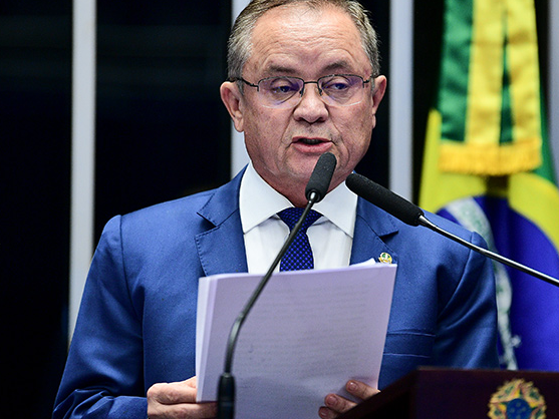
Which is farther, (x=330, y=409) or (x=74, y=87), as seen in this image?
(x=74, y=87)

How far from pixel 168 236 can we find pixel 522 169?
1.72m

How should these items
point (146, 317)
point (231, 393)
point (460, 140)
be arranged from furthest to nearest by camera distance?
1. point (460, 140)
2. point (146, 317)
3. point (231, 393)

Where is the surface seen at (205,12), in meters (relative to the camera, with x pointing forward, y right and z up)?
(6.04, -0.22, 0.59)

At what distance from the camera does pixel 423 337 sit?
413cm

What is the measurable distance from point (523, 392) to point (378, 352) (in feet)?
2.03

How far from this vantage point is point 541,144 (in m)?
5.82

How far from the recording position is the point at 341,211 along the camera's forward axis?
14.3 ft

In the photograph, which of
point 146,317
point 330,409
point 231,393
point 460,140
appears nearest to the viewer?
point 231,393

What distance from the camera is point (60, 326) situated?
5.83 m

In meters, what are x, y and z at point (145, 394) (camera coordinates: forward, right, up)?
(4.22, -0.28, -0.39)

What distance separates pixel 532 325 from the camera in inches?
227

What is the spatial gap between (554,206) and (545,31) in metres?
0.62

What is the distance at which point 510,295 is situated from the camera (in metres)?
5.84

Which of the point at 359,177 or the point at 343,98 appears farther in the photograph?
the point at 343,98

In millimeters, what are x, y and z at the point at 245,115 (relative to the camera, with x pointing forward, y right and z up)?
(4409, -75, 206)

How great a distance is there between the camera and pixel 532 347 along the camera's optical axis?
574 cm

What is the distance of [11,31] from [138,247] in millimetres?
1759

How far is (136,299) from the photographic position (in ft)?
13.7

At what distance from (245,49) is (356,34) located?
0.25 meters

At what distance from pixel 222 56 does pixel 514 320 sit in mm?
1172

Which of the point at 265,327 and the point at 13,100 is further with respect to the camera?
the point at 13,100

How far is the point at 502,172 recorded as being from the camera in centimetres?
579
